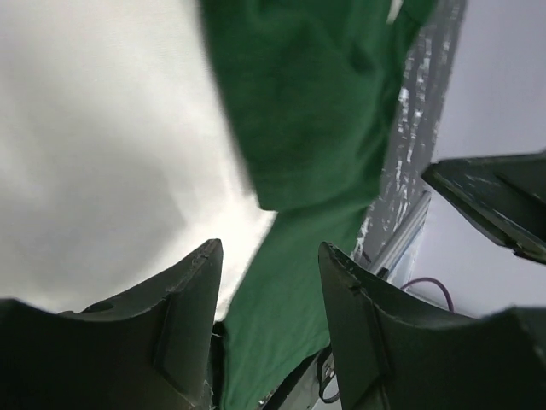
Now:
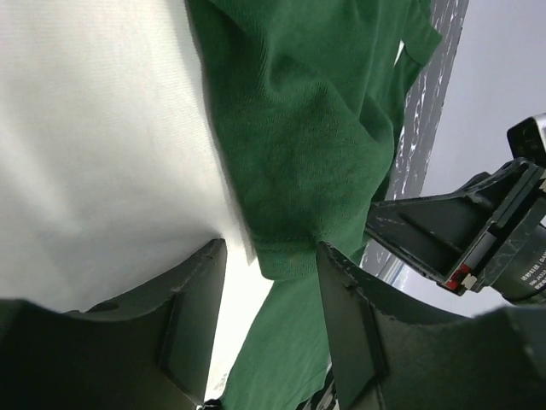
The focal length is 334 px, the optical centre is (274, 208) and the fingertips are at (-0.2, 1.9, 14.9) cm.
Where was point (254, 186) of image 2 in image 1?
[247, 117]
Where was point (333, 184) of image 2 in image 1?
[319, 115]
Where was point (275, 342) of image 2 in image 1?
[277, 285]
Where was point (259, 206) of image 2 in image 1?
[253, 136]
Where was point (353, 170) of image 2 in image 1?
[336, 100]
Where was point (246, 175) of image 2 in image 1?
[240, 106]
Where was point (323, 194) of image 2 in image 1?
[311, 125]
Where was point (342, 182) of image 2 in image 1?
[327, 113]
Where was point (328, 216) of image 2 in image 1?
[317, 147]
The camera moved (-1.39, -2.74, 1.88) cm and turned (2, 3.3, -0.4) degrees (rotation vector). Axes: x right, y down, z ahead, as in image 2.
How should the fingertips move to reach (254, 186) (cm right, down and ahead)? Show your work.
Same point in image 1: (247, 117)
Lens distortion: small
Corrected for the turn = (247, 117) rotated by (-2, -3.3, 0.4) degrees = (228, 129)
Parallax in y = 129 - 186 = -57 px
Pixels from centre = 129 - 208 = -79 px
Depth = (focal length * move down - pixels from centre * move ahead) / parallax = (334 * (-2.74) - (-79) * 1.88) / (-57) = (-915.16 - (-148.52)) / (-57) = -766.64 / (-57) = 13.4 cm
Right of the camera = (x - centre x) * depth / focal length = (254 - 274) * 13.4 / 334 = -0.8 cm
Down from the camera = (y - centre y) * depth / focal length = (186 - 208) * 13.4 / 334 = -0.9 cm
From the fingertips = (right, down, depth) - fingertips = (-0.8, -0.9, 13.4) - (-0.2, 1.9, 14.9) = (-0.6, -2.8, -1.5) cm
Would the fingertips close on that exact spot? no
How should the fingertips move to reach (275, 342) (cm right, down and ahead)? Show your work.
Same point in image 1: (277, 285)
Lens distortion: small
Corrected for the turn = (277, 285) rotated by (-2, -3.3, 0.4) degrees = (257, 297)
Parallax in y = 297 - 342 = -45 px
Pixels from centre = 297 - 208 = 89 px
Depth = (focal length * move down - pixels from centre * move ahead) / parallax = (334 * (-2.74) - 89 * 1.88) / (-45) = (-915.16 - 167.32) / (-45) = -1082.48 / (-45) = 24.1 cm
Right of the camera = (x - centre x) * depth / focal length = (275 - 274) * 24.1 / 334 = 0.1 cm
Down from the camera = (y - centre y) * depth / focal length = (342 - 208) * 24.1 / 334 = 9.7 cm
From the fingertips = (right, down, depth) - fingertips = (0.1, 9.7, 24.1) - (-0.2, 1.9, 14.9) = (0.3, 7.8, 9.2) cm
Would the fingertips close on that exact spot? no
